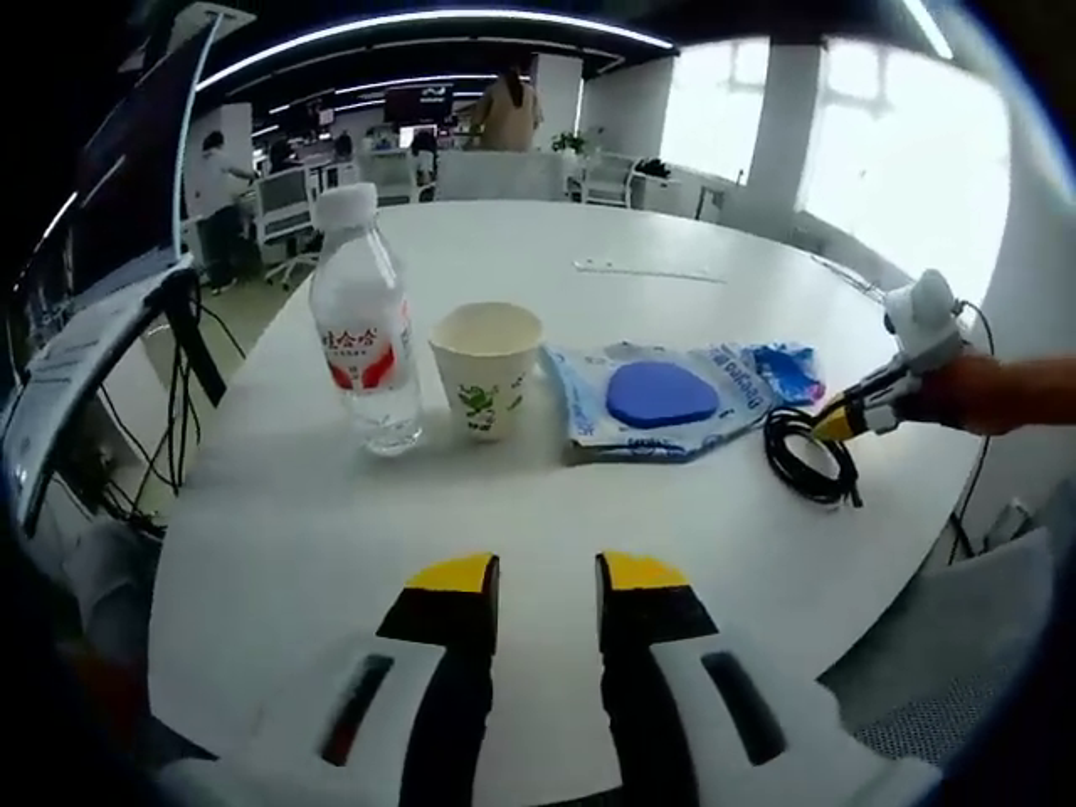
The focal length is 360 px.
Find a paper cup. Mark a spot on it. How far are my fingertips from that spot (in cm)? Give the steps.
Where the fingertips would meet: at (541, 537), depth ≈ 12.4 cm
Paper cup: at (488, 343), depth ≈ 24.8 cm
Ahead = object depth − fingertip depth = 24.8 − 12.4 = 12.4 cm
Right of the fingertips ≈ -4.0 cm
Down from the fingertips ≈ -9.1 cm
Total distance = √(ahead² + right² + down²) = √(12.4² + (-4.0)² + (-9.1)²) = 15.9 cm
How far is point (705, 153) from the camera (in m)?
2.96
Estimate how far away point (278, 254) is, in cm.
240.5
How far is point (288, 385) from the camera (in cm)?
27.6
